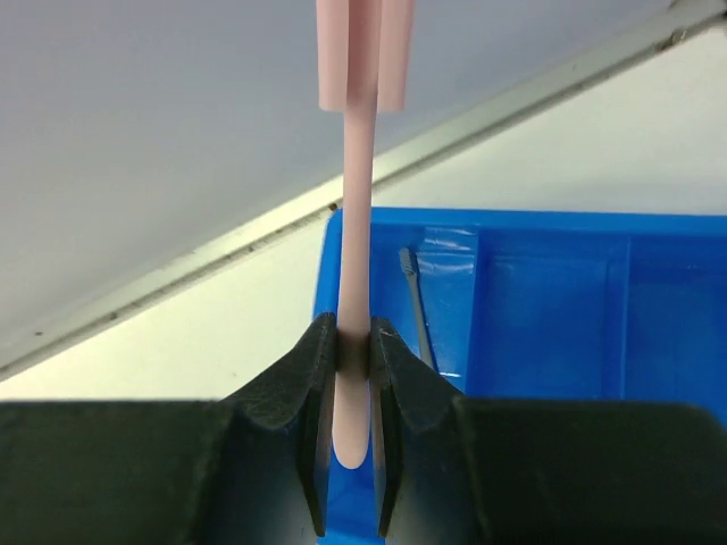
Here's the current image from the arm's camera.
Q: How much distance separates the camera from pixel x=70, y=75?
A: 21.5 cm, roughly.
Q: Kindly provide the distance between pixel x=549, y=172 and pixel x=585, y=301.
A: It comes to 10.2 cm.
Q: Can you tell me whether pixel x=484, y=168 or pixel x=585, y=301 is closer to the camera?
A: Pixel x=585, y=301 is nearer the lens.
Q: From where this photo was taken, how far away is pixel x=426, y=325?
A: 33.9 cm, roughly.
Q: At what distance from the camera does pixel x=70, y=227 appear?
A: Maybe 33.1 cm.
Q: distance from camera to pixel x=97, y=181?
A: Roughly 29.3 cm.
